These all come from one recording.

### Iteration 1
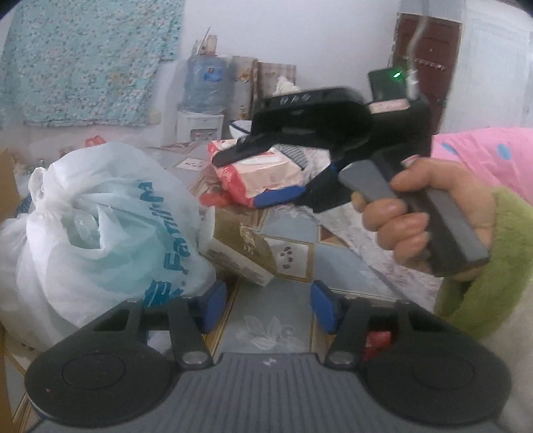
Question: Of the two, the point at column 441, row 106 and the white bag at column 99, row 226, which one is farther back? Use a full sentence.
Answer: Between the point at column 441, row 106 and the white bag at column 99, row 226, the object deeper in the scene is the point at column 441, row 106.


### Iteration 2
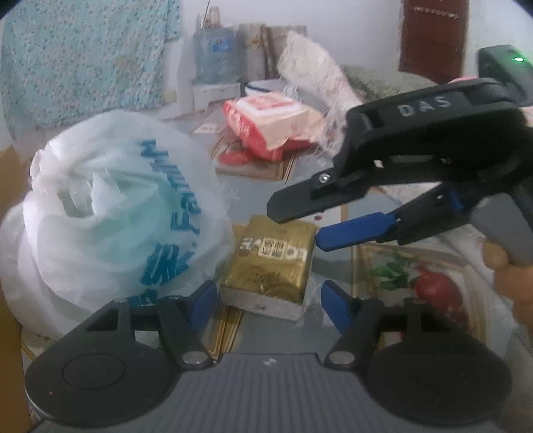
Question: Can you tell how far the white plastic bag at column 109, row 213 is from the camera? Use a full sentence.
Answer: The estimated depth of the white plastic bag at column 109, row 213 from the camera is 11.8 centimetres.

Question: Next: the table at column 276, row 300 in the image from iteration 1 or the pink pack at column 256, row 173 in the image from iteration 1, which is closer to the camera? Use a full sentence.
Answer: Looking at the table at column 276, row 300 in the image from iteration 1 and the pink pack at column 256, row 173 in the image from iteration 1, what sits nearer the lens is the table.

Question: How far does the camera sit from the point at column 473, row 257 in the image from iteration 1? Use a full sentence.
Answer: The scene depth at the point at column 473, row 257 in the image from iteration 1 is 11.3 centimetres.

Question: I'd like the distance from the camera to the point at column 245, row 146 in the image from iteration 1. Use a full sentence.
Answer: The camera is separated from the point at column 245, row 146 in the image from iteration 1 by 18.8 centimetres.

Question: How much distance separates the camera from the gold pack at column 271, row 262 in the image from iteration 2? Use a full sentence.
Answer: The image puts the gold pack at column 271, row 262 in the image from iteration 2 at a depth of 15.8 centimetres.

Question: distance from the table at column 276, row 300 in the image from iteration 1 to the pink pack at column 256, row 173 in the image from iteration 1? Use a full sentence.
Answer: In the real scene, the table at column 276, row 300 in the image from iteration 1 and the pink pack at column 256, row 173 in the image from iteration 1 are separated by 19.5 centimetres, point to point.

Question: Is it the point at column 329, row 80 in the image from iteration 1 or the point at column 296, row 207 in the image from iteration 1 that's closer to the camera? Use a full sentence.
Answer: Comparing how far the point at column 329, row 80 in the image from iteration 1 and the point at column 296, row 207 in the image from iteration 1 are from the camera, the nearer is the point at column 296, row 207 in the image from iteration 1.

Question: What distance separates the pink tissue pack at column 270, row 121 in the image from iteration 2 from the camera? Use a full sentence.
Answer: From where the picture was taken, the pink tissue pack at column 270, row 121 in the image from iteration 2 is about 31.4 centimetres away.

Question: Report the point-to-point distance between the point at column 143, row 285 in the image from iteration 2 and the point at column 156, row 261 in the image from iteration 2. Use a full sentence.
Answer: The point at column 143, row 285 in the image from iteration 2 and the point at column 156, row 261 in the image from iteration 2 are 1.6 centimetres apart.

